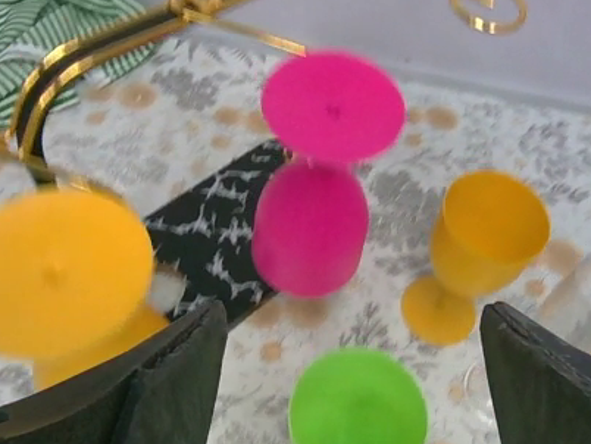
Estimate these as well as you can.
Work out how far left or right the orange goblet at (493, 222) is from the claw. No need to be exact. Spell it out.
right: eleven centimetres
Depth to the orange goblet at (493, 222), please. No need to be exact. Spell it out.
forty-six centimetres
